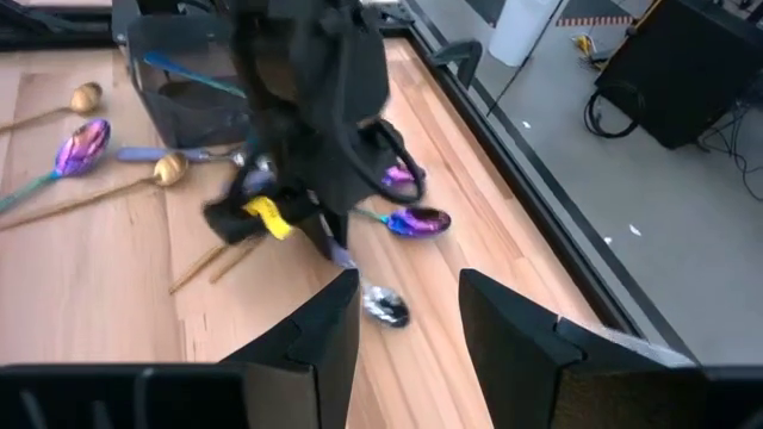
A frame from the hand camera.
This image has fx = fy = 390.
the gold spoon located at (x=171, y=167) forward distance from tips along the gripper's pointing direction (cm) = 29.2
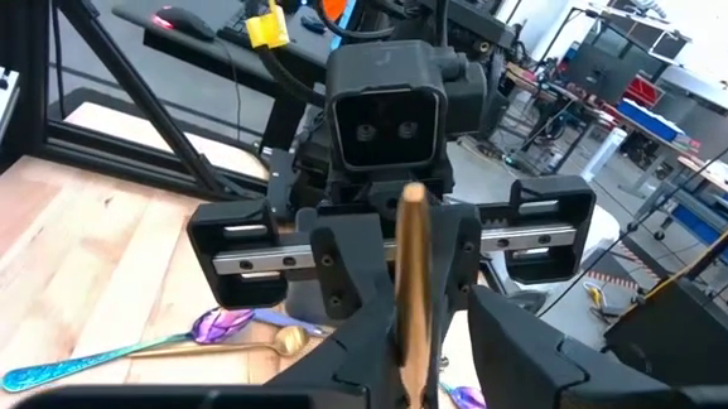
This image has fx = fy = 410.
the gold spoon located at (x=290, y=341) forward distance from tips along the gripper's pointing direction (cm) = 29.2
